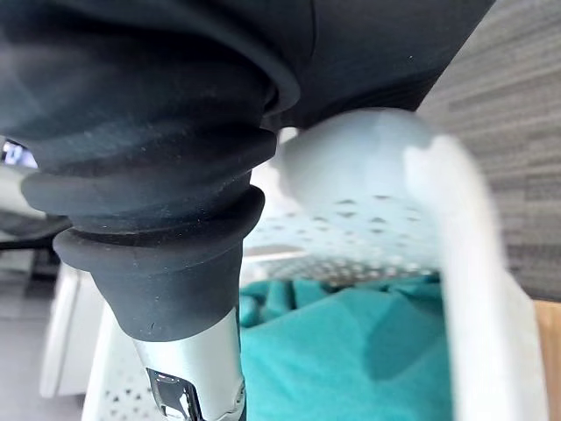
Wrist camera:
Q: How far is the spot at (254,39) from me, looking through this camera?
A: Close to 4.0 centimetres.
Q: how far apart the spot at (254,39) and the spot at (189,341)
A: Somewhere around 8.9 centimetres.
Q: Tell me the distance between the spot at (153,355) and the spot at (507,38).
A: That's roughly 77.3 centimetres.
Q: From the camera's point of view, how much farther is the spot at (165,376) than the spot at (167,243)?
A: Around 2.6 centimetres, I think.
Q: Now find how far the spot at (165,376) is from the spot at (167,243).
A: About 5.6 centimetres apart.
